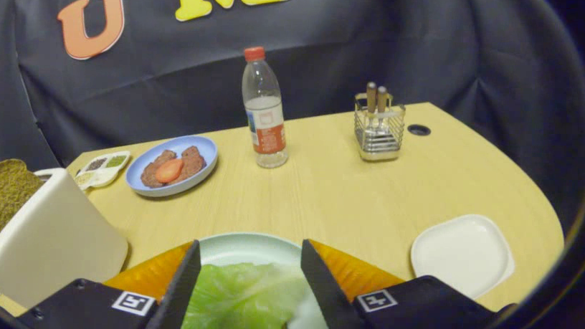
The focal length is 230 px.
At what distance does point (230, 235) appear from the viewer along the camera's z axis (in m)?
0.255

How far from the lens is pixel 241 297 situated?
0.606 feet

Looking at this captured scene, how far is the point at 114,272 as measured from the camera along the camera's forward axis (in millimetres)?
192

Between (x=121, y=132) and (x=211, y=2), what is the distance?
586 millimetres

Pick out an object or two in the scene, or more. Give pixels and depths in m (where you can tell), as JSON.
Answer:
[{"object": "square white tray", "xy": [463, 255]}, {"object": "small condiment tray", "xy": [104, 168], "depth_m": 0.440}, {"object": "water bottle", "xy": [264, 109]}, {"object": "wire holder", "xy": [379, 129]}, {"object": "blue plate", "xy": [206, 148], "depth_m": 0.473}, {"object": "light green plate", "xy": [245, 246], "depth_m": 0.254}]

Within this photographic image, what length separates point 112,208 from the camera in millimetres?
333

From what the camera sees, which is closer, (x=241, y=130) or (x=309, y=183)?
(x=309, y=183)

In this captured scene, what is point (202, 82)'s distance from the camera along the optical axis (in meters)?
0.609

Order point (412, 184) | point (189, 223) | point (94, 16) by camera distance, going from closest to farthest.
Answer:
point (189, 223), point (412, 184), point (94, 16)

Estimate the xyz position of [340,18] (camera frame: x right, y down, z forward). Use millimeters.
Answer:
(169, -493, 551)

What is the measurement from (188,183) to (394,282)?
1.178 ft

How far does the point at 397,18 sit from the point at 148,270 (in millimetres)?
887

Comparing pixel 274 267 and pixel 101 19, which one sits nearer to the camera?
pixel 274 267

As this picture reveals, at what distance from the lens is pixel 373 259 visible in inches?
9.38

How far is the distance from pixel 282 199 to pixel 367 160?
0.595ft

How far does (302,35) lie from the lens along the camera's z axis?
0.575 meters

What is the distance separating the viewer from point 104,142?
24.87 inches

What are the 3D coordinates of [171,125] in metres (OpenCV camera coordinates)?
(-0.387, -0.140, 0.663)
